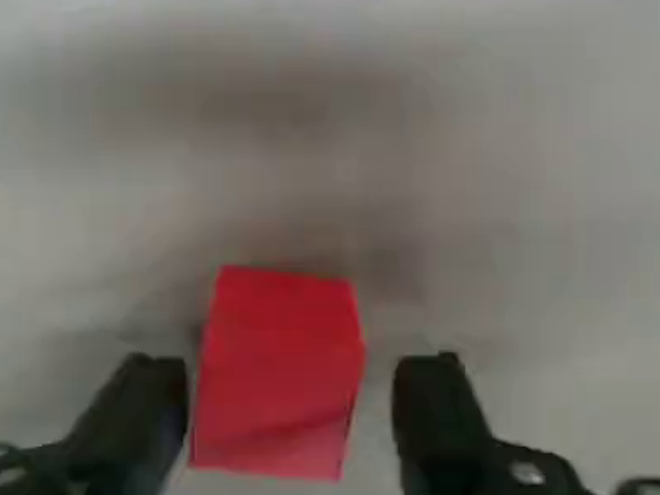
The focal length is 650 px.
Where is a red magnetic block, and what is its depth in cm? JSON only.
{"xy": [284, 344], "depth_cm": 13.4}
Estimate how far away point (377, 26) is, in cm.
15.1
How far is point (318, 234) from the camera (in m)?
0.16
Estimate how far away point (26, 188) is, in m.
0.15
